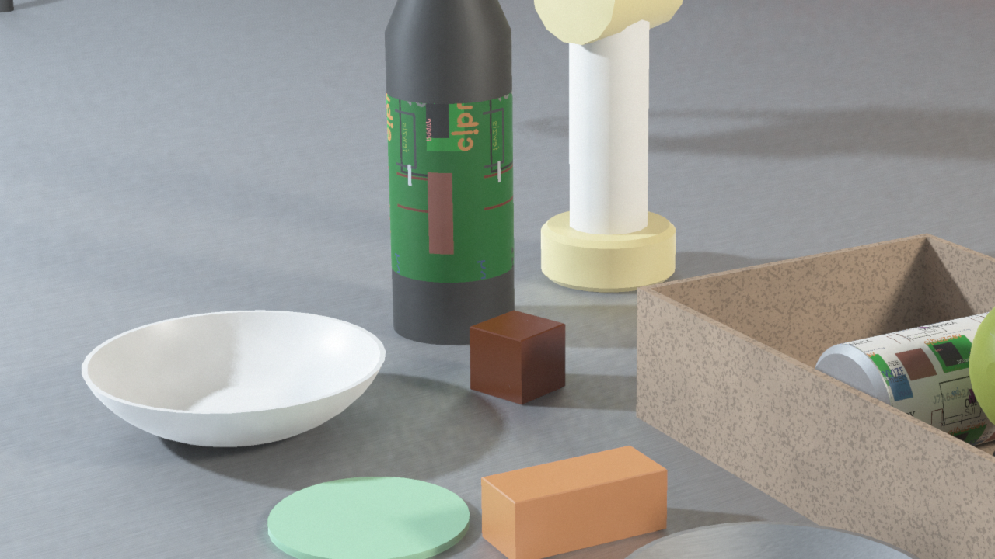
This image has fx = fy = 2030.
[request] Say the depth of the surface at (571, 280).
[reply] 52.3 in or so.
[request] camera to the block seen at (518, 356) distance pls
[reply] I'd say 44.4 in.
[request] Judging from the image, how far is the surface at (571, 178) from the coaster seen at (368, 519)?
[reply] About 16.4 in.
